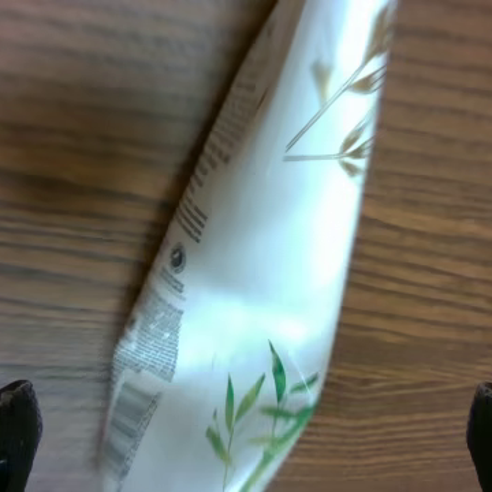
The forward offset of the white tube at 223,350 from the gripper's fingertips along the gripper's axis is 2.8 cm.
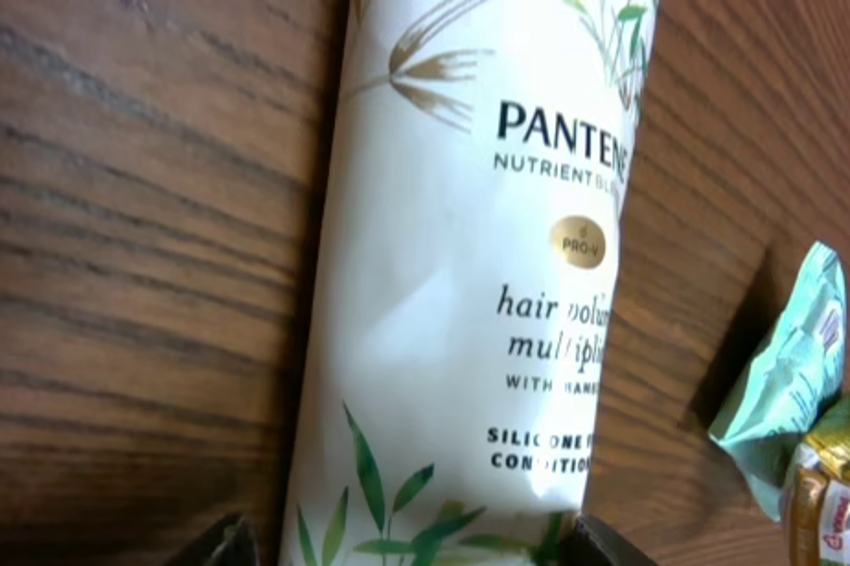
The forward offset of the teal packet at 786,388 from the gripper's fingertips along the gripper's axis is 12.4 cm.
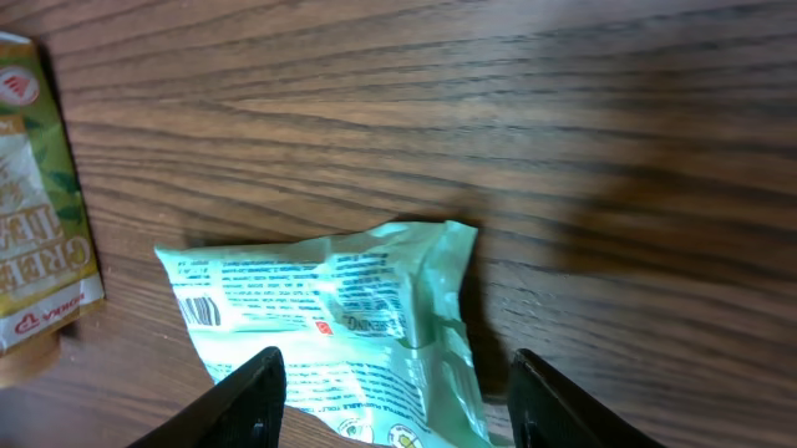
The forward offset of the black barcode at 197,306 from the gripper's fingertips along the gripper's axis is 4.7 cm.
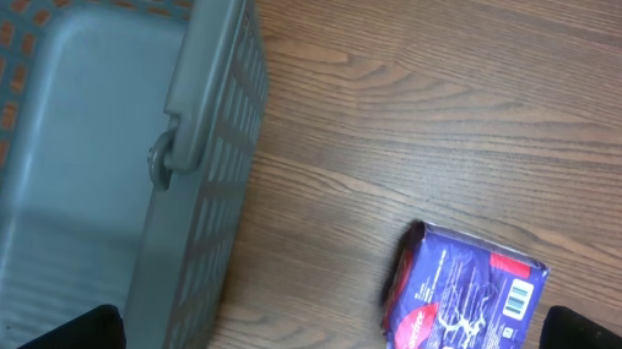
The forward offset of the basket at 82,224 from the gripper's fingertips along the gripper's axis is 28.2 cm.
